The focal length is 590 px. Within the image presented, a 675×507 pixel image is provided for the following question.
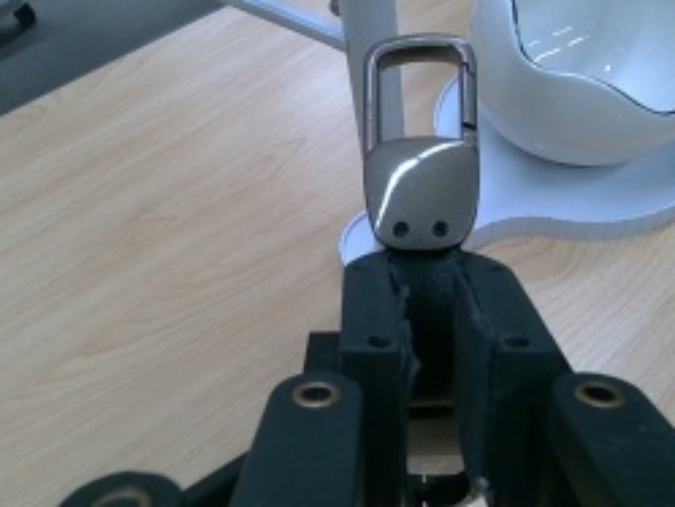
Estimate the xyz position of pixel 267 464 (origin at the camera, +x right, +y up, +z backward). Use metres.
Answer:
(-0.007, -0.022, -0.061)

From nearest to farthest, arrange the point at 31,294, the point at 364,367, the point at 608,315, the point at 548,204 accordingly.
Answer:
the point at 364,367 → the point at 608,315 → the point at 548,204 → the point at 31,294

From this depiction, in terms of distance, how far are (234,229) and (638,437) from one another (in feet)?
0.986

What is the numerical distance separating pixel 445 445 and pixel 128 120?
38.2cm

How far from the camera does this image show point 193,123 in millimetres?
411

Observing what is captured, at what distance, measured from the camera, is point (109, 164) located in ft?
1.298

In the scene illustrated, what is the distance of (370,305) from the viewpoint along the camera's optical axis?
92 mm

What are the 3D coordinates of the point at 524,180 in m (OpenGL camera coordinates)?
(0.105, 0.041, -0.325)

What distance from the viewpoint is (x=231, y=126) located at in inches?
15.96

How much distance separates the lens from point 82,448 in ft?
0.894

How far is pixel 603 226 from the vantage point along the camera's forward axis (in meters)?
0.304

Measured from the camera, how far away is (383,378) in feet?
0.261

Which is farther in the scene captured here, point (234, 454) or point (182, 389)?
point (182, 389)

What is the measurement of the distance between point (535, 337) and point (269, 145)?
12.81 inches

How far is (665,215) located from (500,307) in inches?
10.39

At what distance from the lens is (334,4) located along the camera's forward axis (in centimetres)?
49.3

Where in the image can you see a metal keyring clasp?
(418,145)

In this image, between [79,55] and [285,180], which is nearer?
[285,180]
